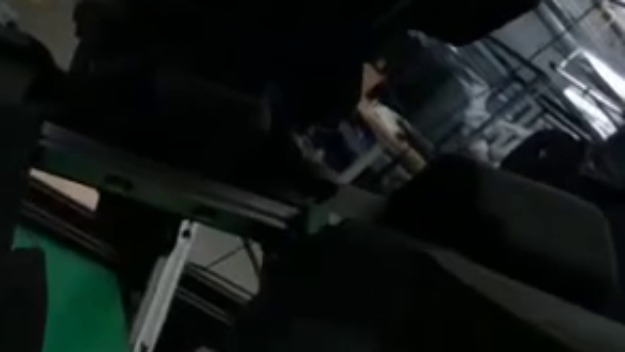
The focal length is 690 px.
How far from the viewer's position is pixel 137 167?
13.8 centimetres

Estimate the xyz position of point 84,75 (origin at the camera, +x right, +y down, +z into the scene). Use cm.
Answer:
(-4.4, -1.9, 12.8)

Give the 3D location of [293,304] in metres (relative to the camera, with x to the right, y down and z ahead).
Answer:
(-0.004, 0.024, 0.129)

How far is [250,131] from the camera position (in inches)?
5.33

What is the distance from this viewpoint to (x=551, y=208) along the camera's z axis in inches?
6.00

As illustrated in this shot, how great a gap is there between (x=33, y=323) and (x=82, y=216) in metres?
0.635

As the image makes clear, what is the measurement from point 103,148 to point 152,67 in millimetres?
21

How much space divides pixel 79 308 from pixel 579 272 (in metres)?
0.536

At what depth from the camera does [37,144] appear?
0.386ft

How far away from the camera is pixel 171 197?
14.1 cm

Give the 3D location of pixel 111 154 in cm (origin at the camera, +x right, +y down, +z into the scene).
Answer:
(-4.1, -0.4, 13.6)

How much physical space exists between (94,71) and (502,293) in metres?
0.081

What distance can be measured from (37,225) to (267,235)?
54.8cm

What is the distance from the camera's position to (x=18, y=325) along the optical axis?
0.085 meters

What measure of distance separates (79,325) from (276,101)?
0.510 metres

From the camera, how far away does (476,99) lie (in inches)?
198.25

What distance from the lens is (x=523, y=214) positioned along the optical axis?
5.76 inches

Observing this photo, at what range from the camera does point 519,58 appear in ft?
16.352
